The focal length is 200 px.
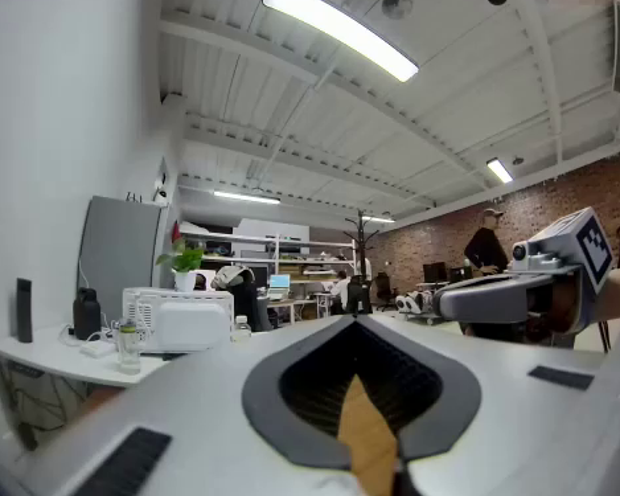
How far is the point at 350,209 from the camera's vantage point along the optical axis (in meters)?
4.900

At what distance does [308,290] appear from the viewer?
4.257 metres

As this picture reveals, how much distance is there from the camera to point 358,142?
2.451 m

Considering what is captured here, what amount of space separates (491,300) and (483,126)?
10.183 ft

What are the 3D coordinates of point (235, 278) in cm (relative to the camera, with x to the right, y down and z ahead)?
(-72.2, 30.3, 196.1)

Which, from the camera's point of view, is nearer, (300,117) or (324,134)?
(300,117)

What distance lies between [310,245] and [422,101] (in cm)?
332.1

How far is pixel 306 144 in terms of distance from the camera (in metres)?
2.582

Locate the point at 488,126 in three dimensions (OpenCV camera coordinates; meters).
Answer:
(2.339, -1.588, 1.668)

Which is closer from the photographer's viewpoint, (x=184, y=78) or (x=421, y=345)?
(x=421, y=345)

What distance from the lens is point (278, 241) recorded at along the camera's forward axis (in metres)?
3.885

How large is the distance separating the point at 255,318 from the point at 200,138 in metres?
2.248

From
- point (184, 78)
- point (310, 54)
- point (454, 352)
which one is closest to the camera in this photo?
point (454, 352)

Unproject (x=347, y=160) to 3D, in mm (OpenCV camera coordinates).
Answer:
(561, -1387, 2918)

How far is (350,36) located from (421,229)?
4618 millimetres

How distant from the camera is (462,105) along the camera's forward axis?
1481mm

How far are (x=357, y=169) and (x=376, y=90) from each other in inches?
65.04

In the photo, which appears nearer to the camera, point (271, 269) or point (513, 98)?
point (513, 98)

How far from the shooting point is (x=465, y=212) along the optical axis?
3.577m

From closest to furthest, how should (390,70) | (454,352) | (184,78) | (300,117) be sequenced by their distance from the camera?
(454,352)
(390,70)
(184,78)
(300,117)

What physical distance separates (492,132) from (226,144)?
3.725 metres

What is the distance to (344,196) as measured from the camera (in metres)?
4.260

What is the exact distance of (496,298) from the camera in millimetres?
112
